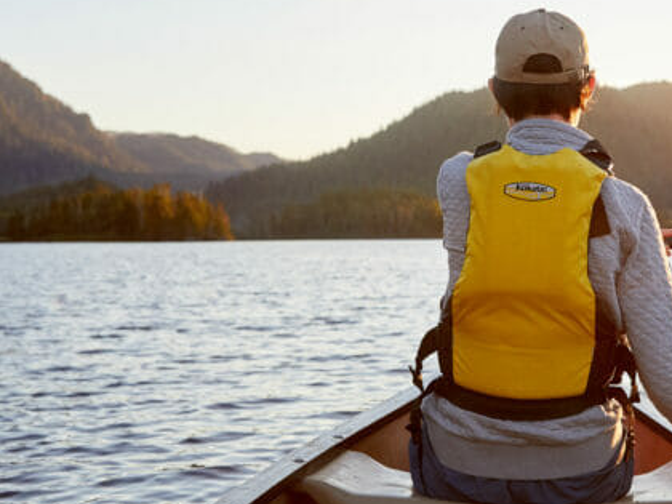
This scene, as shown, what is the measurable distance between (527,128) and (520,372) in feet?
2.77

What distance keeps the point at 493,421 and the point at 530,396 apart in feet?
0.55

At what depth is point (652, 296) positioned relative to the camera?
136 inches

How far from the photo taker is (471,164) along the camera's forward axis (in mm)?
3530

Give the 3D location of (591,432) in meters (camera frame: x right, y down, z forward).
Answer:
(0.90, 0.64, 3.56)

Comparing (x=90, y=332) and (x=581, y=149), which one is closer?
(x=581, y=149)

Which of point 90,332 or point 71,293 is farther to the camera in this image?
point 71,293

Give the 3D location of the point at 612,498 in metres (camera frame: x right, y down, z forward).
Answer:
(1.02, 0.91, 3.72)

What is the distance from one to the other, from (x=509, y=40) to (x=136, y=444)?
31.0 ft

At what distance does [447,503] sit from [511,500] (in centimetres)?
23

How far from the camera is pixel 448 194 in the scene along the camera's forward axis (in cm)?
365

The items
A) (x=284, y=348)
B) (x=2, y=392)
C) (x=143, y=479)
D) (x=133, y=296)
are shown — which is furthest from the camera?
(x=133, y=296)

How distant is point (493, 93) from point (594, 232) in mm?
719

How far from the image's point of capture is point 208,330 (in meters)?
27.6

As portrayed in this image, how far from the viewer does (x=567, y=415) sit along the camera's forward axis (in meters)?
3.52

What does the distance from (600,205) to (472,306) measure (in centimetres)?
56

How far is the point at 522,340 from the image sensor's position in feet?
11.4

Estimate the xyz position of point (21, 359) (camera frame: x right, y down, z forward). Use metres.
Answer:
(-5.93, 2.07, 21.47)

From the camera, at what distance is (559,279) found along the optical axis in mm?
3370

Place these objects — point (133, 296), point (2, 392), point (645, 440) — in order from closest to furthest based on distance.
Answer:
point (645, 440), point (2, 392), point (133, 296)

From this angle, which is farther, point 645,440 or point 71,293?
point 71,293

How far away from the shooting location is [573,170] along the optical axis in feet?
11.1

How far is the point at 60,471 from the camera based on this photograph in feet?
35.5
